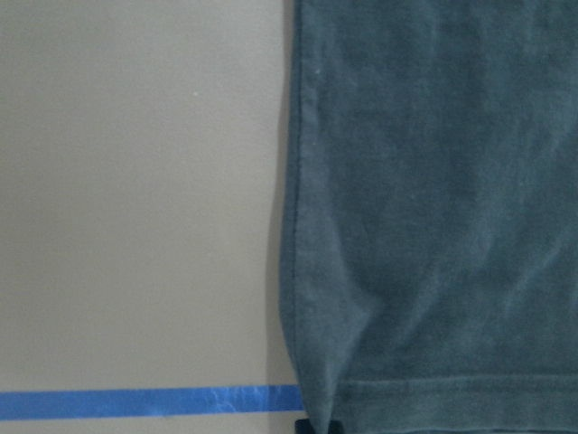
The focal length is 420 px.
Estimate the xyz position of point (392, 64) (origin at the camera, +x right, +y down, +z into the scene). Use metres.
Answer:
(0.038, -0.058, 0.156)

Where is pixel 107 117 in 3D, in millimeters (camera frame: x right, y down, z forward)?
(-59, -33, 137)

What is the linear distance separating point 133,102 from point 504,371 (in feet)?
0.581

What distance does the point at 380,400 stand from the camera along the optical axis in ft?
0.529

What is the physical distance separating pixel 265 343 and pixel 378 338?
0.142ft

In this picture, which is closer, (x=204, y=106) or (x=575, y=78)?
(x=204, y=106)

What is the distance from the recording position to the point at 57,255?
0.452 ft

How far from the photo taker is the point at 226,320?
15.0 cm

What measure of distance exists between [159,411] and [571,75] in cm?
20.5

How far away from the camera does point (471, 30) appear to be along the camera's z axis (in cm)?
16.1

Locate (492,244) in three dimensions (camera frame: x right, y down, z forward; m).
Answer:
(0.081, 0.010, 0.167)

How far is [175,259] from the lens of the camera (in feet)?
0.475

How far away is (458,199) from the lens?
16.3cm

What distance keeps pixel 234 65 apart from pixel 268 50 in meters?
0.013

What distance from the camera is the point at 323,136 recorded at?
0.153 meters

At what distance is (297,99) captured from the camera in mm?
148

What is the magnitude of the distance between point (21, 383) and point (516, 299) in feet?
0.609

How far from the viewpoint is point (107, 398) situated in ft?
0.474

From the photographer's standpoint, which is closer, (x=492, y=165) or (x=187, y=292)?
(x=187, y=292)

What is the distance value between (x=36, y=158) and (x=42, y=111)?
0.049 ft
